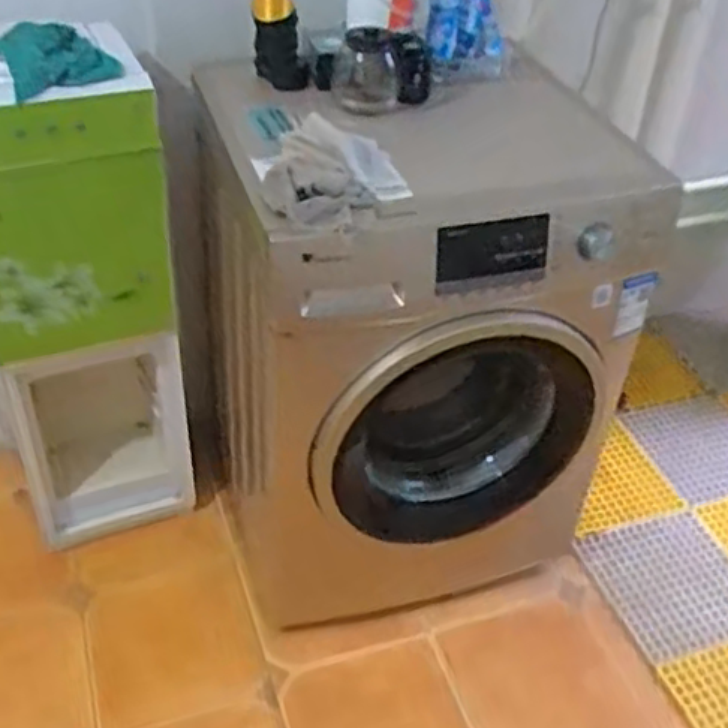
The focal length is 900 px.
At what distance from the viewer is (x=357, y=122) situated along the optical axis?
136.7 cm

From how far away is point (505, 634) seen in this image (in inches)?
64.30

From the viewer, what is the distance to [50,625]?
1.607 m

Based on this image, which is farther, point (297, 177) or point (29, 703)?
point (29, 703)

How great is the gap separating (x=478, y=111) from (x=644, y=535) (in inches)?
35.70

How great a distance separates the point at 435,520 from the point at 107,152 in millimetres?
763

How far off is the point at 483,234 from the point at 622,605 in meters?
0.909

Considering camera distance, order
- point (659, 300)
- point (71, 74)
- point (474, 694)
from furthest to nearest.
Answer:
point (659, 300), point (474, 694), point (71, 74)

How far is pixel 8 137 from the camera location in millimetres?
1153

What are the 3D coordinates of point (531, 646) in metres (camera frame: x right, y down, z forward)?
(0.300, 0.507, 1.632)

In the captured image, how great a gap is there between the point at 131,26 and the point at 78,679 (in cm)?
107.1

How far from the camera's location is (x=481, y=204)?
1135mm

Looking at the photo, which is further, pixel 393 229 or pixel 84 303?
pixel 84 303

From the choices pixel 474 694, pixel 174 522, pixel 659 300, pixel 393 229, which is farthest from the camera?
pixel 659 300

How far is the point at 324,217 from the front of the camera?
3.552ft

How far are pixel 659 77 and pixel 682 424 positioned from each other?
2.510 feet

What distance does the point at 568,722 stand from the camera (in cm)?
156.1

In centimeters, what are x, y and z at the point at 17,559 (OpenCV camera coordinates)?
(-67.8, 38.2, 174.4)

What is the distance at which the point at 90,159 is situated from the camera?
48.65 inches

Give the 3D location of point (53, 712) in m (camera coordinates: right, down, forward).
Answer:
(-0.510, 0.571, 1.470)

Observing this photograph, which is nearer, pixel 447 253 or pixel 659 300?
pixel 447 253

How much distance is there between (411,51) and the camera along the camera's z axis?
1346 millimetres

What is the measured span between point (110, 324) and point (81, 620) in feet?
1.882
